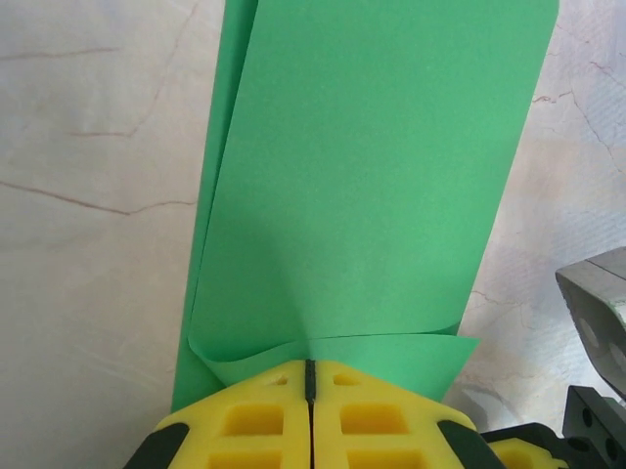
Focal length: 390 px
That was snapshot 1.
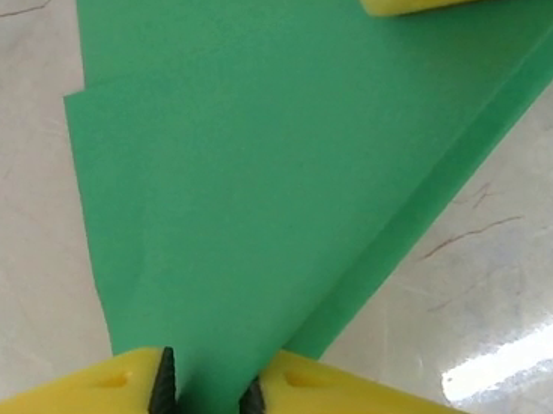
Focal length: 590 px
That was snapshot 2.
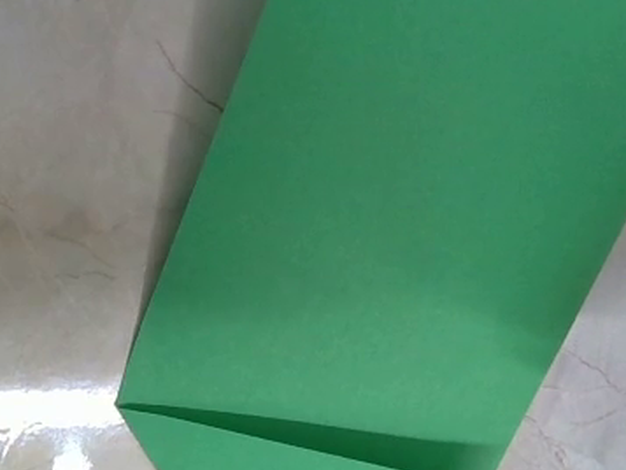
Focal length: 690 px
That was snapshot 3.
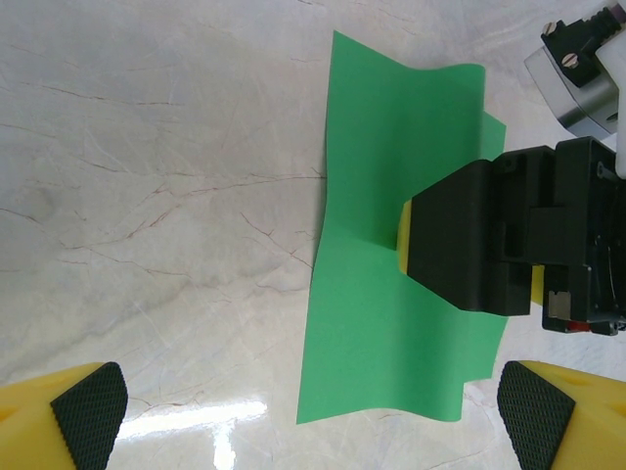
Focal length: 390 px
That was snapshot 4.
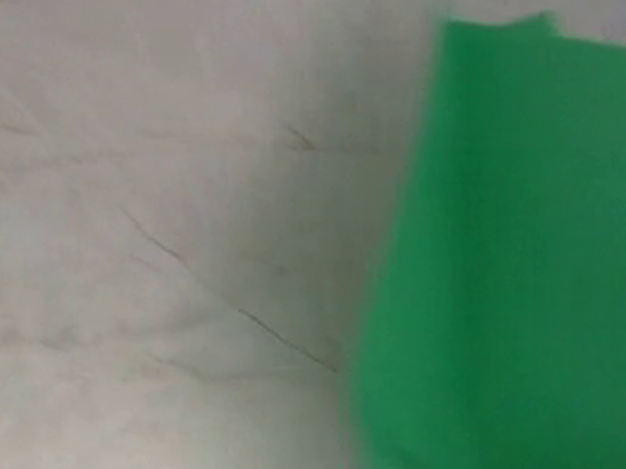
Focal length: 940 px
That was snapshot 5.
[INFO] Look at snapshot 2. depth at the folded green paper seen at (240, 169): 101 mm
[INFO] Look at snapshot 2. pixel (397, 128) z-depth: 97 mm
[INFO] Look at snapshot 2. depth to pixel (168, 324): 106 mm
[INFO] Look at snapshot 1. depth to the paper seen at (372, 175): 89 mm
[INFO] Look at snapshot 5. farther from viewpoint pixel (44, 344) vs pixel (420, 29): pixel (420, 29)
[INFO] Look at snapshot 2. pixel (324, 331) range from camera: 112 mm
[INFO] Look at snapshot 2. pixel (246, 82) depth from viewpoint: 100 mm
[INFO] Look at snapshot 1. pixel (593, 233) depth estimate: 200 mm
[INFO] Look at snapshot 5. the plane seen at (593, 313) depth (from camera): 193 mm
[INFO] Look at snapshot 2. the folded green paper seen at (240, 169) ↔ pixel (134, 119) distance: 22 mm
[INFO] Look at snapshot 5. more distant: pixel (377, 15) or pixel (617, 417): pixel (377, 15)
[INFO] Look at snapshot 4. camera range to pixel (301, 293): 179 mm
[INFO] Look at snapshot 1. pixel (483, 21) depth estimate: 98 mm
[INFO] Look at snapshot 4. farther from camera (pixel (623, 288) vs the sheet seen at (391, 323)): the sheet seen at (391, 323)
